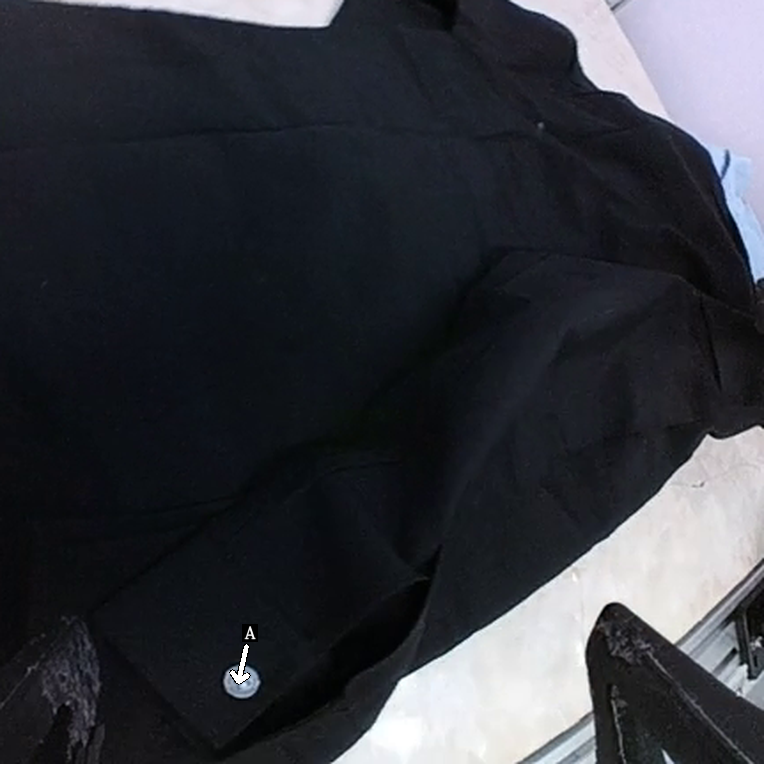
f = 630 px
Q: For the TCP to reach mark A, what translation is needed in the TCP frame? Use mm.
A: left 33 / down 100 / forward 57
